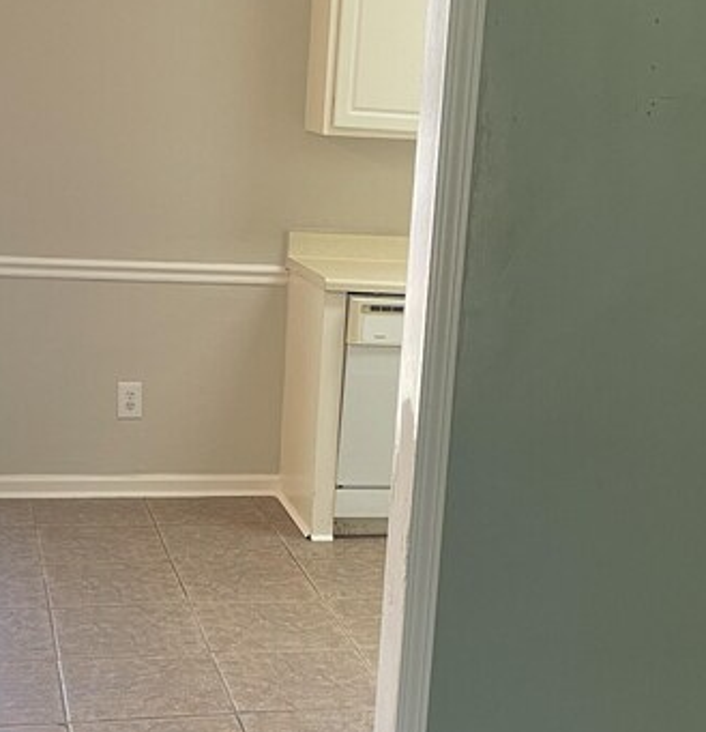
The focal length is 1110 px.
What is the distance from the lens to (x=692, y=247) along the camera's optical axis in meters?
1.91

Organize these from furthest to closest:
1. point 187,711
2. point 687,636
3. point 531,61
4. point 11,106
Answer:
point 11,106
point 187,711
point 687,636
point 531,61

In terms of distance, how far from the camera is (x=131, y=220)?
3.73 meters

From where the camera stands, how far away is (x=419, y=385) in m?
1.84

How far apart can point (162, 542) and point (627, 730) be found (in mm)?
1836

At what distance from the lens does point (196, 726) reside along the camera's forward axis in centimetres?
259

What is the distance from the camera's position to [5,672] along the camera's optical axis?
2720 mm

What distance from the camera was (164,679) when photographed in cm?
277

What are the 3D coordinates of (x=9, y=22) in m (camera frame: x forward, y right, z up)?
(3.45, -1.11, 1.11)

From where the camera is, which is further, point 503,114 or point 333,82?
point 333,82

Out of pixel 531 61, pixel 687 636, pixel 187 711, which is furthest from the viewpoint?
pixel 187 711

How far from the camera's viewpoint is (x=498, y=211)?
70.9 inches

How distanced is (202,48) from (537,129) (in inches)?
84.6

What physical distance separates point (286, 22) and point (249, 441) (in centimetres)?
149

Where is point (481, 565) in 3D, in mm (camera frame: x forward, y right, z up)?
(1956, 220, -343)

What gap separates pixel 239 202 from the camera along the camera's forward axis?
3.82m

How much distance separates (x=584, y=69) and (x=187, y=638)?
189 cm

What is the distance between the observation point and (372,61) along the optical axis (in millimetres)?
3626

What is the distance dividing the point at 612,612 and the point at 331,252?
2061 millimetres

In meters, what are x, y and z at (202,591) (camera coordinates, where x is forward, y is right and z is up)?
(3.27, -0.44, -0.66)

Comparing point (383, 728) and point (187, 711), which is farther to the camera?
point (187, 711)

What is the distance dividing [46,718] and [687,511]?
1505mm
